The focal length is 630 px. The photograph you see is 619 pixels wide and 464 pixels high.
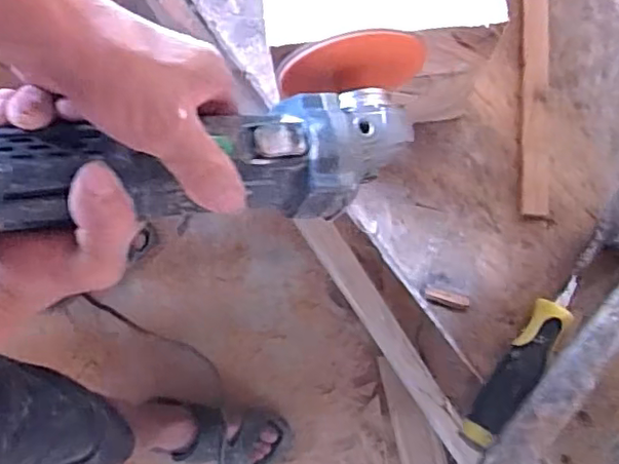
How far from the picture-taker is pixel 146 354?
3.897ft

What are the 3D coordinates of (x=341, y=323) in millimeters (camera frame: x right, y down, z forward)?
(60, 173, 1177)

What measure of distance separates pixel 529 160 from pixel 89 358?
954mm

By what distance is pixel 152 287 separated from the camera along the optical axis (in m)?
1.185

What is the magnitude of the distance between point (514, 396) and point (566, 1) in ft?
1.142

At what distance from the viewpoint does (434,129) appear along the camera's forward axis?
0.532 metres

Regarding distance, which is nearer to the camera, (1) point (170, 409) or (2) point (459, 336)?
(2) point (459, 336)

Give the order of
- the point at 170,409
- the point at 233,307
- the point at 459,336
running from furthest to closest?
the point at 233,307
the point at 170,409
the point at 459,336

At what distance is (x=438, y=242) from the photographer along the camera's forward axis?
0.514 meters

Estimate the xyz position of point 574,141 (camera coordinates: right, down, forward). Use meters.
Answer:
(0.222, -0.076, 0.525)

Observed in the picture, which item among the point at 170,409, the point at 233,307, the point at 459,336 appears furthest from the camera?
the point at 233,307

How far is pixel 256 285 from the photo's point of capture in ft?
3.917

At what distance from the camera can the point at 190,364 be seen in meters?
1.184

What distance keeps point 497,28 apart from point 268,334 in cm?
88.1

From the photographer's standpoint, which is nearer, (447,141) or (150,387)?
(447,141)

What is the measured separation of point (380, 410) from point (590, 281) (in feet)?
2.252

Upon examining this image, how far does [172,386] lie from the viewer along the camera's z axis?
3.840 ft

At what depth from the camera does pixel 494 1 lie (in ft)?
1.267

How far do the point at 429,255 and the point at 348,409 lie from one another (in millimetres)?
692

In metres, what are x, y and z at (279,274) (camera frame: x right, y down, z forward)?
(-0.057, 0.081, 1.192)

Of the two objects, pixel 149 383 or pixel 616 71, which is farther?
pixel 149 383

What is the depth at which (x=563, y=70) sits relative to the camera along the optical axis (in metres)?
0.540

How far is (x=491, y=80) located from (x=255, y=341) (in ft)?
2.542
